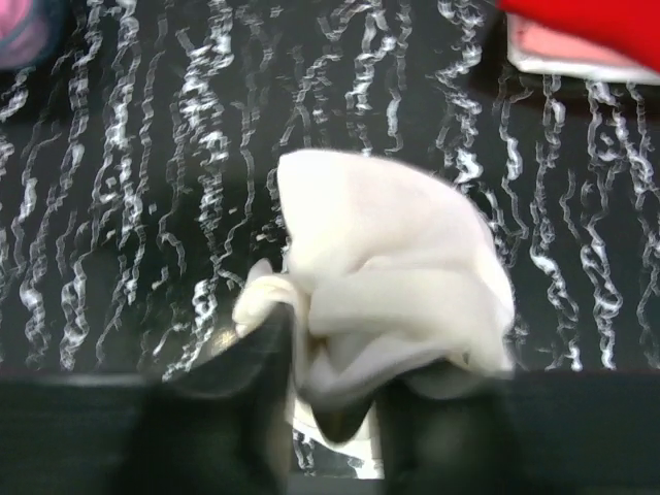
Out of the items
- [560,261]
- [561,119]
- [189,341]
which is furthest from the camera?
[561,119]

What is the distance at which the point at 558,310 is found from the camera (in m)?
0.434

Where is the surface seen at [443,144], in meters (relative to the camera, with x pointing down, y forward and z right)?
(-0.128, 0.482, 0.131)

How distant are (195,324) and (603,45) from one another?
0.524 meters

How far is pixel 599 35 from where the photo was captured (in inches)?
16.70

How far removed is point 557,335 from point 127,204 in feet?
1.715

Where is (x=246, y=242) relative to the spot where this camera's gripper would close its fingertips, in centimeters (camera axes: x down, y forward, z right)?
(-3.0, 32.8, -10.1)

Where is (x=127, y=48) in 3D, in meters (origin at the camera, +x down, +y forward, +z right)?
(-0.276, 0.544, -0.282)

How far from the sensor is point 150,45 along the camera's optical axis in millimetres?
542

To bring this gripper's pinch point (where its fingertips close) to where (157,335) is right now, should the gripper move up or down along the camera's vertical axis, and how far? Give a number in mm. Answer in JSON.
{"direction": "down", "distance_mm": 77}

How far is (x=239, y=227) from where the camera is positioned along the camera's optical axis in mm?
482

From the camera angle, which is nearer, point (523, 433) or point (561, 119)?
point (523, 433)

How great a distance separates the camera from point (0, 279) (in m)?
0.492

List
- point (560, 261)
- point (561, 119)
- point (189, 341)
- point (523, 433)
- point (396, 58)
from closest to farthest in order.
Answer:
point (523, 433), point (189, 341), point (560, 261), point (561, 119), point (396, 58)

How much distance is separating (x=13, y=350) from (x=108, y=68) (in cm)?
37.8

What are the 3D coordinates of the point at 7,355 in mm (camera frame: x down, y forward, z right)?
(122, 473, -387)

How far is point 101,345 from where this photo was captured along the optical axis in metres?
0.467

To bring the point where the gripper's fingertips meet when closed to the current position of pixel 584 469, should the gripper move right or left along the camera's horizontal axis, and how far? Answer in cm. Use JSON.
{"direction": "right", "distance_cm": 4.0}

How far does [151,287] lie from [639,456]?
1.625 feet

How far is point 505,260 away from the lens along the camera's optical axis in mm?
450

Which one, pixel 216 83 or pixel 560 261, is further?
pixel 216 83

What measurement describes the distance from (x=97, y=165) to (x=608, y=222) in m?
0.620

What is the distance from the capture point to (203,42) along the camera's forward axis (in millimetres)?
536

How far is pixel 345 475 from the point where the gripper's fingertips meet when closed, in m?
0.346

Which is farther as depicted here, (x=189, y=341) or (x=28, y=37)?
(x=28, y=37)

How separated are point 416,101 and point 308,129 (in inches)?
5.37

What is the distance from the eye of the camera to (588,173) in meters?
0.461
